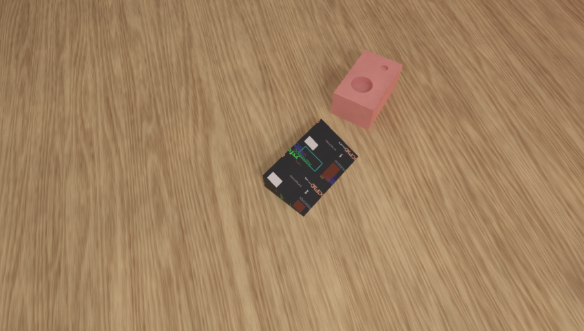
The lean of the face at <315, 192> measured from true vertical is 67°.
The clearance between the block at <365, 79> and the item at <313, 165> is 0.03 meters.
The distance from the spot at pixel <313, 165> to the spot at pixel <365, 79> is 0.11 meters.
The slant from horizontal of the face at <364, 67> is 0°.
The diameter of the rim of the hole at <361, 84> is 0.02 meters.
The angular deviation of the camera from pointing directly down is 32°.
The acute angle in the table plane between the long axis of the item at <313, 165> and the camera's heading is 41°.
